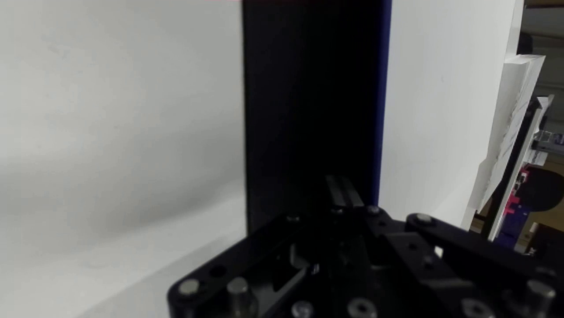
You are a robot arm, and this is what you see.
From the camera's viewpoint, is the surface at (173, 97) closer in than the surface at (82, 37)? True or false?
false

How far away does the surface at (366, 263) sit from the point where this was shot? Tell me briefly.
Close to 8.8 cm.

Between the surface at (153, 302) and the surface at (225, 266), which is at greater depth? Answer in a sentence.
I'd go with the surface at (153, 302).

Is the surface at (85, 243) at less than 7 cm from the camera? True or false?
false

How far from the camera would you say the surface at (19, 33) is? Tell me briefly.
Roughly 6.7 cm from the viewpoint.

